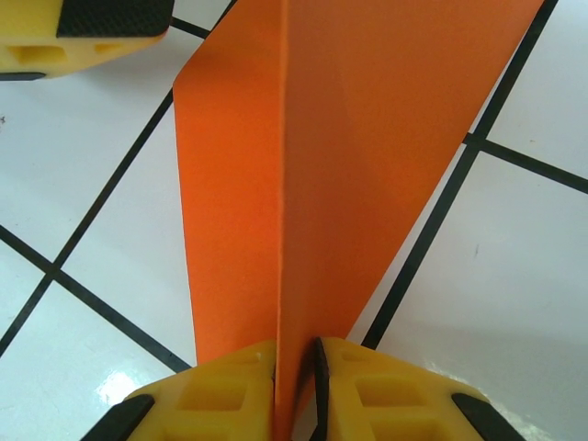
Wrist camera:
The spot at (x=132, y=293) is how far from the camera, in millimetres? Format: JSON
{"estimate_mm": 114}
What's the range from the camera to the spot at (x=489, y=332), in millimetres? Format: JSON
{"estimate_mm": 93}
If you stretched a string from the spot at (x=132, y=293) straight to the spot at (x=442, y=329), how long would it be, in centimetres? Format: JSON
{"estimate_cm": 9.2}
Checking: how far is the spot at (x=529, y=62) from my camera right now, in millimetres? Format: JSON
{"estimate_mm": 109}
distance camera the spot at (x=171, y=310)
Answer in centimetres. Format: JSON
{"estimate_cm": 11.0}
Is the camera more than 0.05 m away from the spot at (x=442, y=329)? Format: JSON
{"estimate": true}
